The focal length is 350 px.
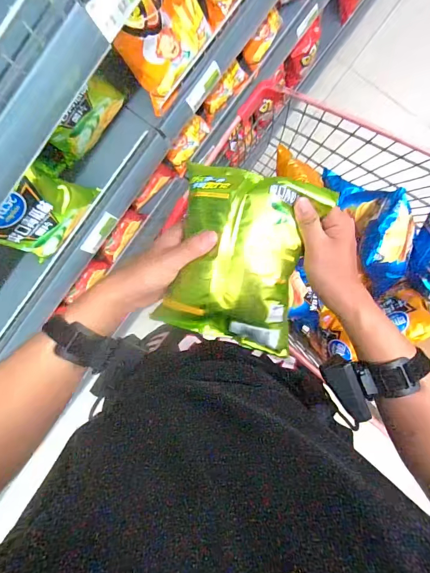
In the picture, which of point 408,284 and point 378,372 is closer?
point 378,372

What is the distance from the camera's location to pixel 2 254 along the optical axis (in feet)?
2.114

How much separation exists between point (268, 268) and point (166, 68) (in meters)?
0.379

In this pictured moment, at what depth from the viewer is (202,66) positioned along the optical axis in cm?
57.8

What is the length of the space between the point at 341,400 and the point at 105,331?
26.3 cm

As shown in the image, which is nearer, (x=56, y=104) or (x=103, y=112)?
(x=56, y=104)

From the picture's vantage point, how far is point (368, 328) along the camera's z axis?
360 millimetres

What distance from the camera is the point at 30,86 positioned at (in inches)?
12.28

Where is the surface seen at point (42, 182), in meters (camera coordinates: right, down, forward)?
(-0.232, -0.140, 0.470)

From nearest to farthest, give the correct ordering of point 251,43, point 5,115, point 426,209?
1. point 5,115
2. point 426,209
3. point 251,43

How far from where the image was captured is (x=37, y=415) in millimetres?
342

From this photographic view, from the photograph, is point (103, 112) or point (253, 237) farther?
point (103, 112)

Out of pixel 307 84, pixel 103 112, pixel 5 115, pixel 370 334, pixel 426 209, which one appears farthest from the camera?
pixel 307 84

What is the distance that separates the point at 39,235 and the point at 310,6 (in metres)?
0.823

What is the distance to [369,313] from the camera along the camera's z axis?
1.191ft

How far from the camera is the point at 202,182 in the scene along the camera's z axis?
370 mm

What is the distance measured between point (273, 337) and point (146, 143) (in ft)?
1.351

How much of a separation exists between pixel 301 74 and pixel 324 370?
1027 mm

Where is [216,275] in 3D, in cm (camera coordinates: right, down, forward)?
(0.2, -1.1, 35.3)

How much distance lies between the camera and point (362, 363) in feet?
1.221

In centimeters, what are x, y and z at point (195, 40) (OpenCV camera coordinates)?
(-3.0, -37.4, 53.0)

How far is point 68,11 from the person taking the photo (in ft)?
0.981

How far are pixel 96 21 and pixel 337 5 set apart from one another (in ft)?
3.579
